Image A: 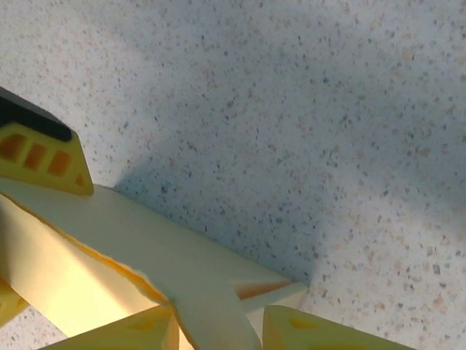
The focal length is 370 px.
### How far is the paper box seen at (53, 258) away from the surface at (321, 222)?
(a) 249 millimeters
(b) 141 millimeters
(b) 141 millimeters

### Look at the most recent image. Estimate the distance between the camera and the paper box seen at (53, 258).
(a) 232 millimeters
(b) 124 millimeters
(b) 124 millimeters

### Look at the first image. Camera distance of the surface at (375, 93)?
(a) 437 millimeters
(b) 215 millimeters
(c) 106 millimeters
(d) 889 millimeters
(b) 215 millimeters

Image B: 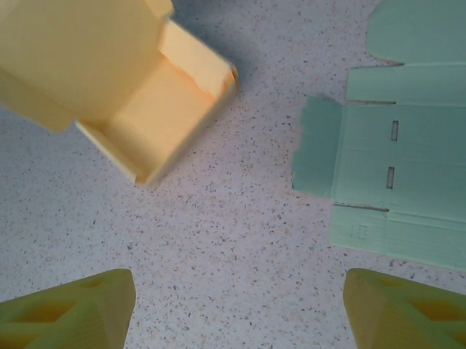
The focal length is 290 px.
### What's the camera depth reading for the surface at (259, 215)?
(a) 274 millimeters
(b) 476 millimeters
(a) 274 millimeters

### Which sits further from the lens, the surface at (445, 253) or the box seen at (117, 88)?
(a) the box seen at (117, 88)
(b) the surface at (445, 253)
(a) the box seen at (117, 88)

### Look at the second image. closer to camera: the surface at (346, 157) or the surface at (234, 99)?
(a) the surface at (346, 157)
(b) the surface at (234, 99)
(a) the surface at (346, 157)

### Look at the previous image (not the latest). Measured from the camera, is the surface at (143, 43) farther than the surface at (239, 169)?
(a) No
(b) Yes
(b) Yes

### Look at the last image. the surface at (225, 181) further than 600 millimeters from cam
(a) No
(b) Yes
(a) No

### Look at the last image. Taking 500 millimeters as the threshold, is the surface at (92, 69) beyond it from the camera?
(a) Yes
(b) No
(b) No

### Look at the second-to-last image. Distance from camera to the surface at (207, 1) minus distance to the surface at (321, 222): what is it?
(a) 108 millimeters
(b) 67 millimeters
(b) 67 millimeters

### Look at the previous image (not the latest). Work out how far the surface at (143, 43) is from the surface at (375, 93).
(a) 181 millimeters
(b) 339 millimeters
(a) 181 millimeters

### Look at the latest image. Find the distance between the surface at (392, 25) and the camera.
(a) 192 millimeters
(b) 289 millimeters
(b) 289 millimeters

